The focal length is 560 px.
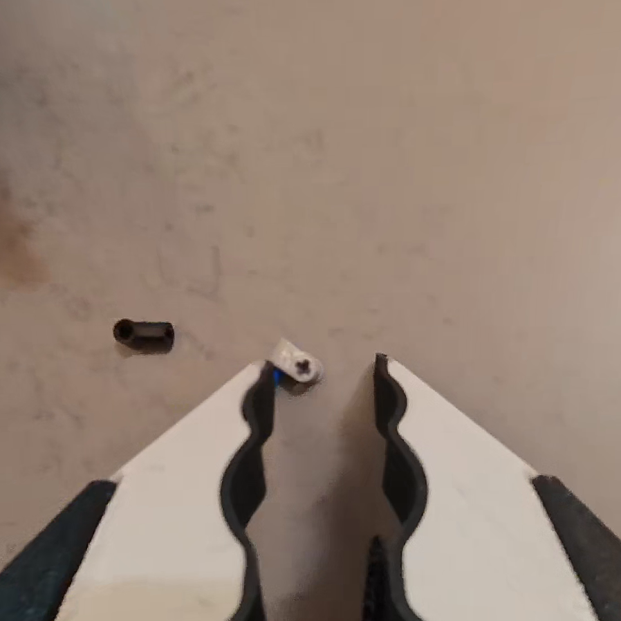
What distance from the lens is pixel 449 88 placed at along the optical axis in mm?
176

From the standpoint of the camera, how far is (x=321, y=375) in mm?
158

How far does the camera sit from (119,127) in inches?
7.81

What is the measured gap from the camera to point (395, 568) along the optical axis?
2.81 inches

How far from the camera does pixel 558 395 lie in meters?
0.14

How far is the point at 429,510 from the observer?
0.268 feet

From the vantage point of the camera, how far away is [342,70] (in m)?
0.19
